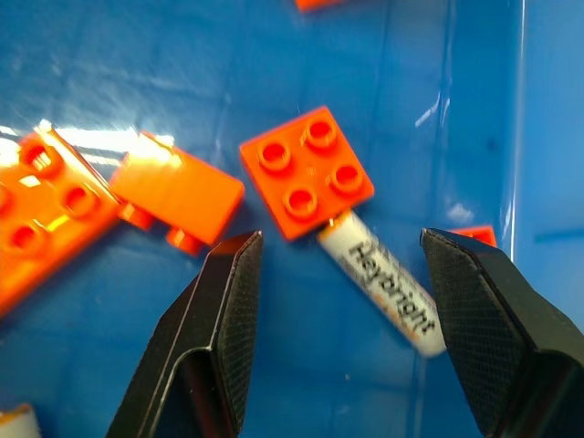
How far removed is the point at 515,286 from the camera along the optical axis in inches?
2.69

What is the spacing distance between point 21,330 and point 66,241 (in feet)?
0.093

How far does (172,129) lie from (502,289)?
0.336ft

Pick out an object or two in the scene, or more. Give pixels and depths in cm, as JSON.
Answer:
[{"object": "blue tray", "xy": [109, 137], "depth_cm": 11.4}]

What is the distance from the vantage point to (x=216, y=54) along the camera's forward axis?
0.126 metres

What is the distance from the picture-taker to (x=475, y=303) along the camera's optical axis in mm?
73

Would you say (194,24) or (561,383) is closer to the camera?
(561,383)

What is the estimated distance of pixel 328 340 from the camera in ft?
0.357

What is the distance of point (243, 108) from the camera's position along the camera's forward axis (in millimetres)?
122

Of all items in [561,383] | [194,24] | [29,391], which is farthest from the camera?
[194,24]

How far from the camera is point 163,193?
3.87 inches

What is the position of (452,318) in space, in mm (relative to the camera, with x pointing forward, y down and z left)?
(85, 24, -39)

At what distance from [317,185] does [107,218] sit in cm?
6.1

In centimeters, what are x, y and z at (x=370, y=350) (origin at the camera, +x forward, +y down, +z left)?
(11.0, 4.1, -2.6)

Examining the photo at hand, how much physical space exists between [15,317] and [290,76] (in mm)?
113

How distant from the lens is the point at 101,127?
0.114 metres

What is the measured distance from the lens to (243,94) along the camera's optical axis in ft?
0.405

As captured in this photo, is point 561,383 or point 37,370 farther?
point 37,370
